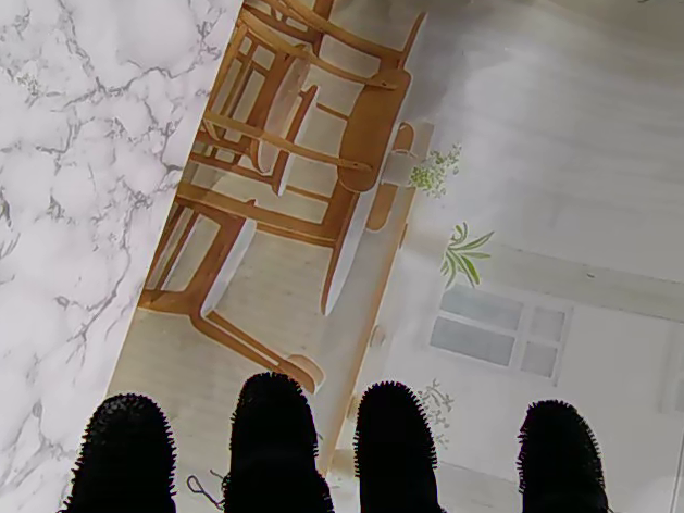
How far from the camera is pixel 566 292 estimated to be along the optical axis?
0.666 metres

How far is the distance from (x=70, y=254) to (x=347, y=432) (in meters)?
0.371

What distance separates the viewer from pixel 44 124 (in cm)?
31.2

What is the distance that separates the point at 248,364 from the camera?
65.6cm

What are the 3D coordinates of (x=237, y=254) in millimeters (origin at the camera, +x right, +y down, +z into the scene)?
(-114, 0, 698)

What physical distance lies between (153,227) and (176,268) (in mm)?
210

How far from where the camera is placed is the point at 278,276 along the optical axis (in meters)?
0.697

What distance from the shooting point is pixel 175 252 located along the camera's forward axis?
26.82 inches

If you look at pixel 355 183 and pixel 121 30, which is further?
pixel 355 183

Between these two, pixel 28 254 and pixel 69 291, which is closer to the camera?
pixel 28 254

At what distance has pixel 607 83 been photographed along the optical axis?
29.64 inches

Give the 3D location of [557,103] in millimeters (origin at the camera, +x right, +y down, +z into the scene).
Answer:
(280, -198, 750)

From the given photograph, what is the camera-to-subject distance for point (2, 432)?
35.7 centimetres

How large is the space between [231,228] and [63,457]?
1.051 feet

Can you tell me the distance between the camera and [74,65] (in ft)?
1.053

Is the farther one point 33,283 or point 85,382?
point 85,382

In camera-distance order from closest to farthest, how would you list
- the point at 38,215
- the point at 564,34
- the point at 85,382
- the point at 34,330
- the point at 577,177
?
the point at 38,215, the point at 34,330, the point at 85,382, the point at 577,177, the point at 564,34

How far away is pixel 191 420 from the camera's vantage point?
623 millimetres

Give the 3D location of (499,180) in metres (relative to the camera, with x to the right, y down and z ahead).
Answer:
(0.196, -0.093, 0.722)

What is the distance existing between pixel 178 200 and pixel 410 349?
30.8cm

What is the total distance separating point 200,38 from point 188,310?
0.311 meters

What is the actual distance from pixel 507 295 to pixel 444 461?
0.666ft

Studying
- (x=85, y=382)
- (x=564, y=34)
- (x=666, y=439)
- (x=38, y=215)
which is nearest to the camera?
(x=38, y=215)
